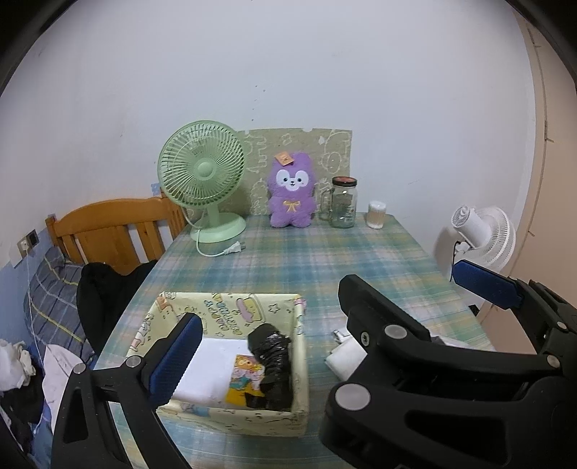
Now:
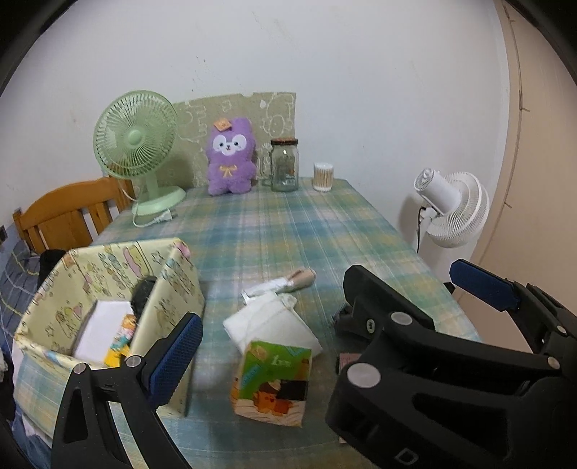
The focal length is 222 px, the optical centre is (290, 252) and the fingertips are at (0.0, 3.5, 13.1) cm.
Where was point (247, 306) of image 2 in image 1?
[344, 344]
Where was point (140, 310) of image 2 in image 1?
[271, 357]
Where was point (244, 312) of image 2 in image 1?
[343, 350]
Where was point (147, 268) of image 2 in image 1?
[260, 316]
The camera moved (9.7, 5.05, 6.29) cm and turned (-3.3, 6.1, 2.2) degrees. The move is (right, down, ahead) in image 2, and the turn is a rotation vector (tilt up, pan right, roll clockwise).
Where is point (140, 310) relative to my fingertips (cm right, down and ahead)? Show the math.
Match in image 1: (271, 357)
Lens distortion: too large to triangulate
Estimated depth: about 17.2 cm
Right of the camera: about -14.4 cm
Down from the camera: about 5.5 cm
From the fingertips = (right, down, depth) - fingertips = (-14.4, 5.5, 17.2) - (0.0, 3.5, 13.1) = (-14.4, 2.0, 4.1) cm
Between the fingers? no
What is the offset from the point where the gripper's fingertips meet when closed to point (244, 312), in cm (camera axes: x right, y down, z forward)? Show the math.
Match in image 1: (343, 350)
Lens distortion: too large to triangulate
Estimated depth: about 22.9 cm
Right of the camera: about -5.0 cm
Down from the camera: about 6.5 cm
From the fingertips = (right, down, depth) - fingertips = (-5.0, 6.5, 22.9) - (0.0, 3.5, 13.1) = (-5.0, 3.0, 9.8) cm
Between the fingers? no
